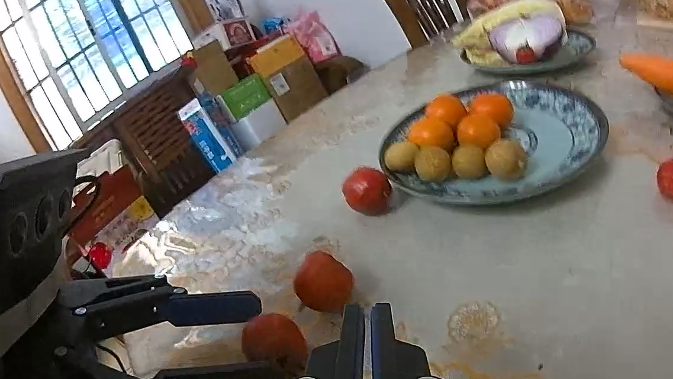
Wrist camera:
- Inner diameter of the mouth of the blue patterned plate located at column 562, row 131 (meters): 0.161 meters
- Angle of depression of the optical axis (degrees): 29°
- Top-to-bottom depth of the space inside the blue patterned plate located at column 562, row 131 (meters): 0.013 meters
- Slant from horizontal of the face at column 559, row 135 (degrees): 4°
